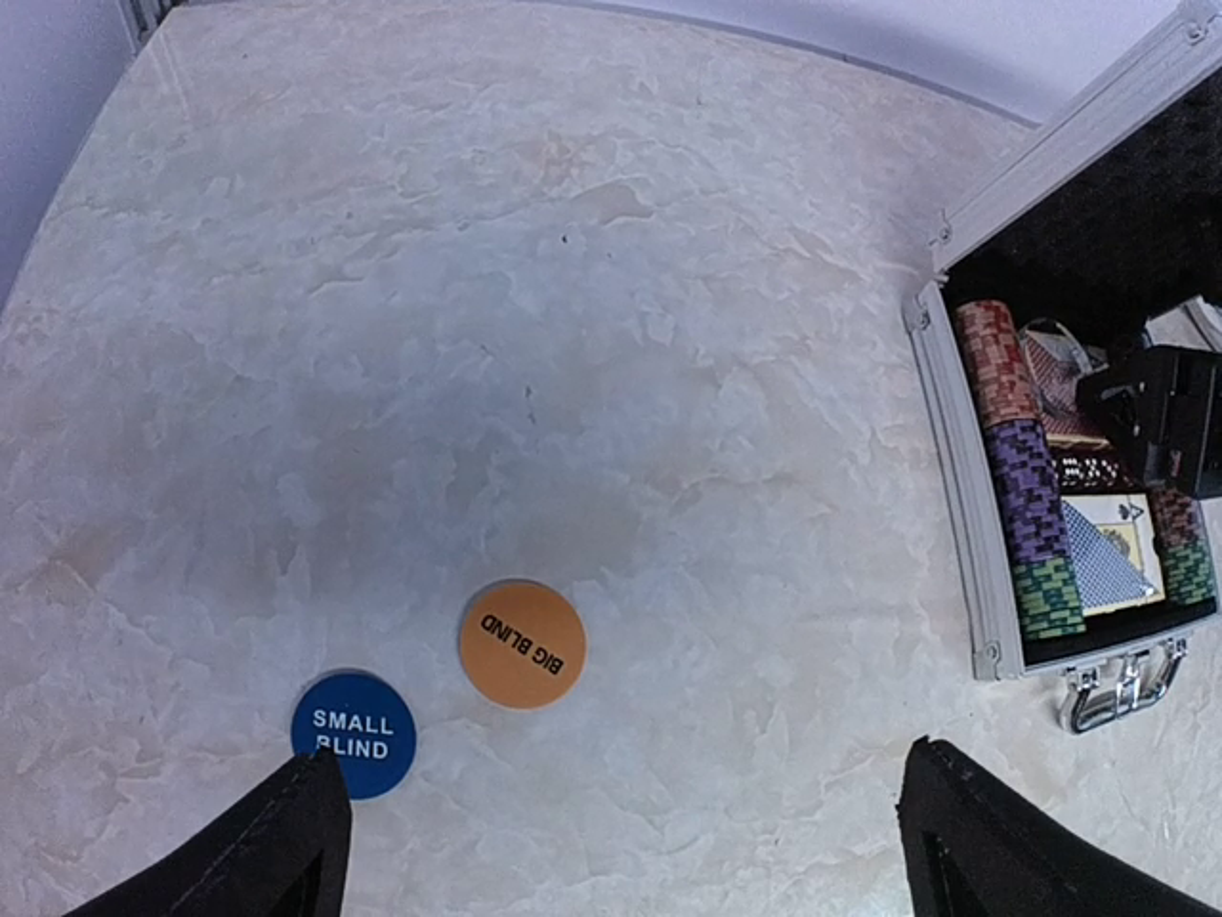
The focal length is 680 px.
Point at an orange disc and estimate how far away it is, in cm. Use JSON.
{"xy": [524, 635], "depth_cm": 25.3}
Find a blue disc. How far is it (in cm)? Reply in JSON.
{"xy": [350, 715], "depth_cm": 22.9}
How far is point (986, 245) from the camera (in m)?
0.291
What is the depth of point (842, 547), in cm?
29.3
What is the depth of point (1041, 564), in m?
0.264
